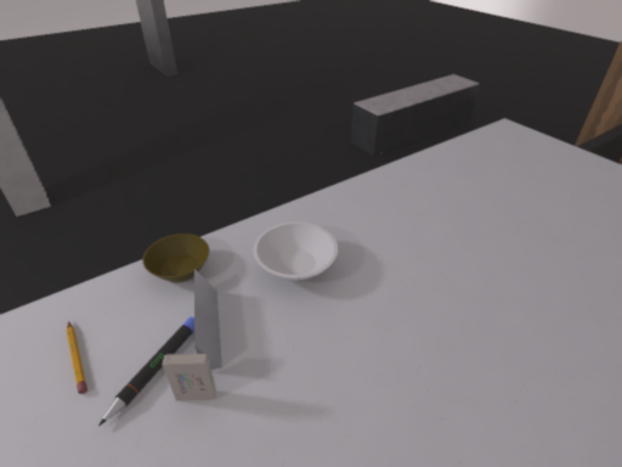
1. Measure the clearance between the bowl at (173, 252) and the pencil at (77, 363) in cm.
10.3 centimetres.
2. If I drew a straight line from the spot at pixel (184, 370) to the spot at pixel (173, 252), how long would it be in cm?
23.3 centimetres.
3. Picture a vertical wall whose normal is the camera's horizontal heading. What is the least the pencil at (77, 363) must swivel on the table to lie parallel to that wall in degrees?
59 degrees.
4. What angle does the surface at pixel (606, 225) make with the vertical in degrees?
90 degrees.
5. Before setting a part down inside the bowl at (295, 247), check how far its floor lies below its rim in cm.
2.7 centimetres.
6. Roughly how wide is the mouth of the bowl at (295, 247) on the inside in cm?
10.4 centimetres.
